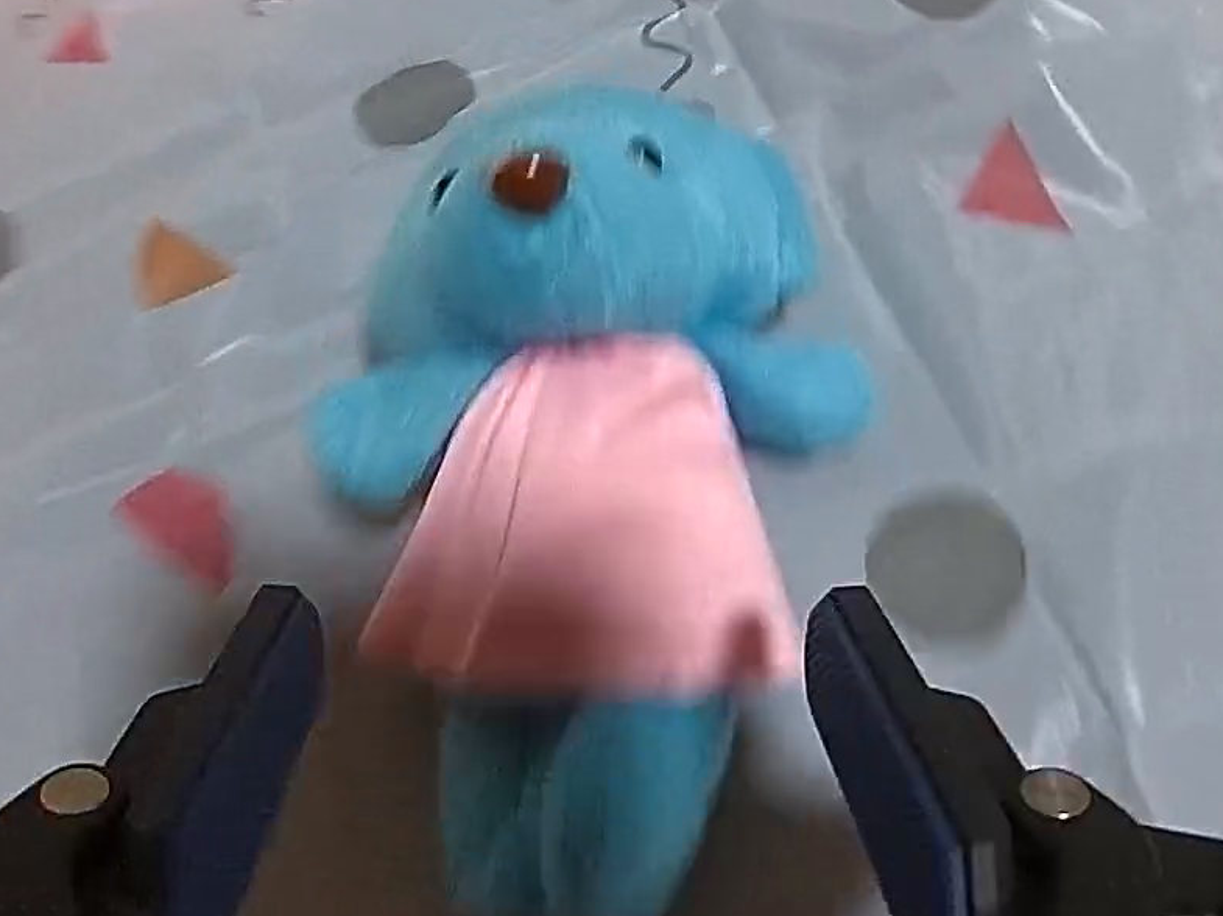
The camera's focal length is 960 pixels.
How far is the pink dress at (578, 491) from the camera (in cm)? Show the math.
True size ≈ 5.2 cm
Endpoints: (578, 343), (578, 694)
Size in pixels = 694 - 343 = 351 px
Distance = focal length · true size / size in pixels = 960 · 5.2 / 351 = 14.2 cm
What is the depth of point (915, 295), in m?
0.187
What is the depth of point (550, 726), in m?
0.131
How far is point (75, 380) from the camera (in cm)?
21.7
